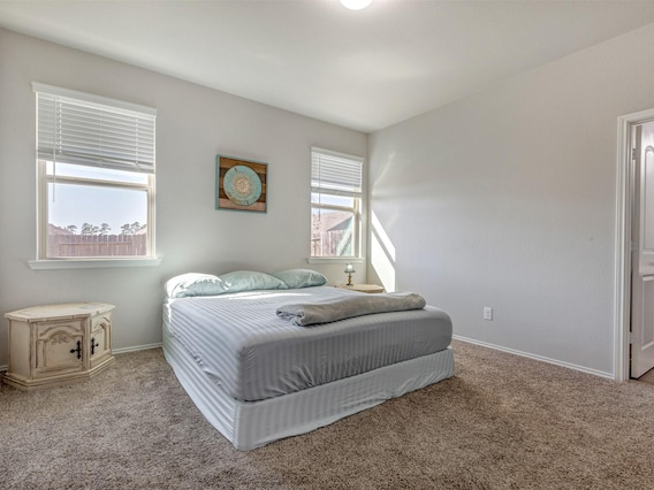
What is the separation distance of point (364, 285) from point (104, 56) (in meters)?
3.58

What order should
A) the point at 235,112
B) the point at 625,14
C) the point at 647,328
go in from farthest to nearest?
the point at 235,112
the point at 647,328
the point at 625,14

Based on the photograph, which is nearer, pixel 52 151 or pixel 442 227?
pixel 52 151

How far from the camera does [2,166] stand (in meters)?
2.60

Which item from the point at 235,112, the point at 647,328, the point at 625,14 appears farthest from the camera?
the point at 235,112

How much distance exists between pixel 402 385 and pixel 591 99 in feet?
9.02

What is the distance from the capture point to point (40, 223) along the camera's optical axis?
109 inches

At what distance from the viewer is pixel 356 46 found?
109 inches

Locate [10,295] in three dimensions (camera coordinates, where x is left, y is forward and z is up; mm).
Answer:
(2485, 2630, -394)

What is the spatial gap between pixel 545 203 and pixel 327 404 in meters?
2.61

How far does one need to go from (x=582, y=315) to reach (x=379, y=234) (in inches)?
97.6

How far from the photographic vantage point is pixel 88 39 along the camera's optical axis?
8.95 feet

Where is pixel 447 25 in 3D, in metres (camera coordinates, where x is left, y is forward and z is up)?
(-0.88, 2.51, 1.61)

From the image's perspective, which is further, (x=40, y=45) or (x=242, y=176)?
(x=242, y=176)

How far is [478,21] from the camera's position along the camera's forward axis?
2.46 m

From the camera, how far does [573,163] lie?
2.90 m

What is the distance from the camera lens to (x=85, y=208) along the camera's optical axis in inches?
117

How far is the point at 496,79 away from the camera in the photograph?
3.35m

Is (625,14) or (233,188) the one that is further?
(233,188)

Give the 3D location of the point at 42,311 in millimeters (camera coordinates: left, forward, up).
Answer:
(2104, 2474, -489)

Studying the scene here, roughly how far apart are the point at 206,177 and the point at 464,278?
297cm

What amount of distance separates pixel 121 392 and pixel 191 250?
60.5 inches

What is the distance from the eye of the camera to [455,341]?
146 inches
